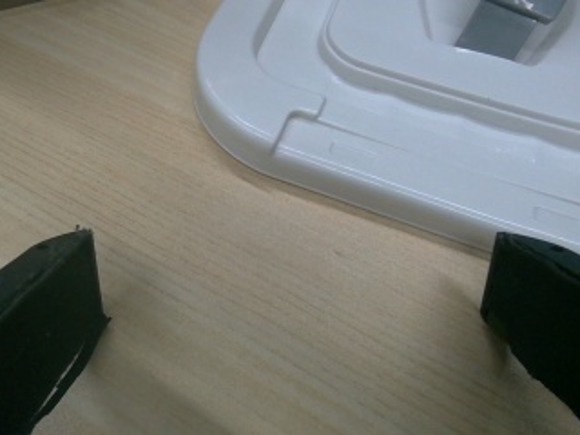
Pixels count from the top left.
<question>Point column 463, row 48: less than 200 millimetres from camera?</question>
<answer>yep</answer>
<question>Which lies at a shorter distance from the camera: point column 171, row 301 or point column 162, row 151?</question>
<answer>Point column 171, row 301.</answer>
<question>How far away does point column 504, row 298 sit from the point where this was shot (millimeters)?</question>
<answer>About 82 millimetres.</answer>
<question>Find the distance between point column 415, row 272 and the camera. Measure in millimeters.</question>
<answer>Around 104 millimetres.</answer>
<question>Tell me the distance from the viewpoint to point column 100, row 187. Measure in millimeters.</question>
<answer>108 millimetres or so.</answer>
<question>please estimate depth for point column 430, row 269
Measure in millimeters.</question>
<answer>Around 105 millimetres.</answer>
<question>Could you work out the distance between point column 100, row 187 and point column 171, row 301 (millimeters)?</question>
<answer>41 millimetres</answer>
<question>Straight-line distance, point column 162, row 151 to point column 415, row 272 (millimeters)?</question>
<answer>About 79 millimetres apart.</answer>
